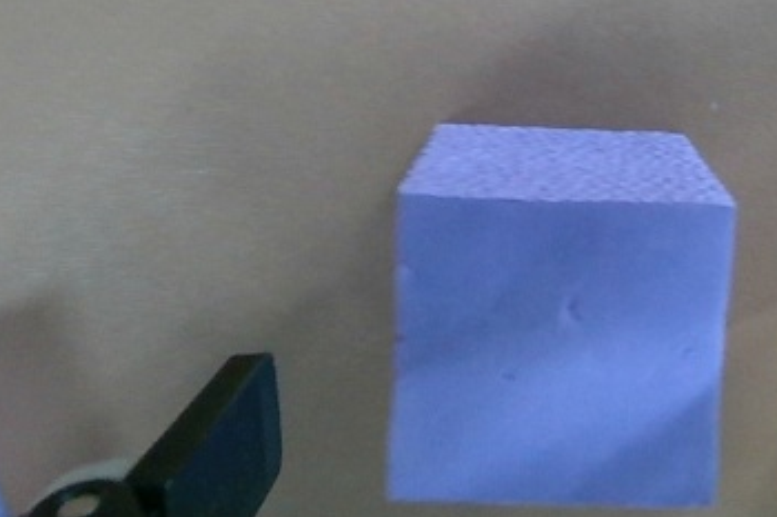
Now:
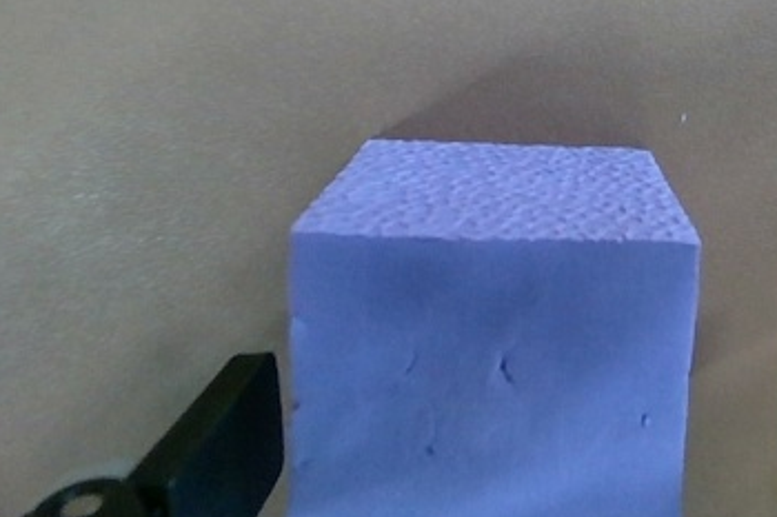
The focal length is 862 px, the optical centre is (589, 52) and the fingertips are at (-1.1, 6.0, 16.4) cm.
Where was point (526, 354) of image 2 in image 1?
[590, 297]
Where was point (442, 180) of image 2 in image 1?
[512, 156]
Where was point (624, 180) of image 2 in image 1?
[666, 158]
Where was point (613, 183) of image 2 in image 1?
[657, 159]
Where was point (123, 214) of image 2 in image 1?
[225, 187]
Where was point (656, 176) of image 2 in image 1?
[692, 154]
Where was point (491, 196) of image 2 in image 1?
[556, 169]
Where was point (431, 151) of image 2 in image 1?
[496, 133]
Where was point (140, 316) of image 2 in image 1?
[238, 277]
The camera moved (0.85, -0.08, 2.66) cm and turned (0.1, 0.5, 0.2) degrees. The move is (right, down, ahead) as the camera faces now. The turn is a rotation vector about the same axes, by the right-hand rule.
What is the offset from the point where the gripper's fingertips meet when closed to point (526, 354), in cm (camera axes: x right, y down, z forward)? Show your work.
Match in image 1: (590, 297)
Lens distortion: small
Without the rotation = (590, 297) rotated by (-0.1, -0.5, -0.2) degrees = (583, 299)
Shift in x = 583 - 526 = 57 px
Pixels from centre = 583 - 589 = -6 px
Depth = (focal length × move right - pixels from centre × move ahead) / shift = (862 × 0.85 - (-6) × 2.66) / 57 = (732.7 - (-15.96)) / 57 = 748.66 / 57 = 13.1 cm
Right of the camera = (x - centre x) × depth / focal length = (526 - 589) × 13.1 / 862 = -1.0 cm
Down from the camera = (y - centre y) × depth / focal length = (354 - 52) × 13.1 / 862 = 4.6 cm
Offset = (right, down, depth) - fingertips = (-1.0, 4.6, 13.1) - (-1.1, 6.0, 16.4) = (0.1, -1.4, -3.3) cm
Between the fingers? maybe
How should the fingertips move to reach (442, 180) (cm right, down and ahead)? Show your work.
Match in image 1: (512, 156)
Lens distortion: small
Without the rotation = (512, 156) rotated by (-0.1, -0.5, -0.2) degrees = (505, 158)
Shift in x = 505 - 442 = 63 px
Pixels from centre = 505 - 589 = -84 px
Depth = (focal length × move right - pixels from centre × move ahead) / shift = (862 × 0.85 - (-84) × 2.66) / 63 = (732.7 - (-223.44)) / 63 = 956.14 / 63 = 15.2 cm
Right of the camera = (x - centre x) × depth / focal length = (442 - 589) × 15.2 / 862 = -2.6 cm
Down from the camera = (y - centre y) × depth / focal length = (180 - 52) × 15.2 / 862 = 2.3 cm
Offset = (right, down, depth) - fingertips = (-2.6, 2.3, 15.2) - (-1.1, 6.0, 16.4) = (-1.5, -3.7, -1.2) cm
Between the fingers? no
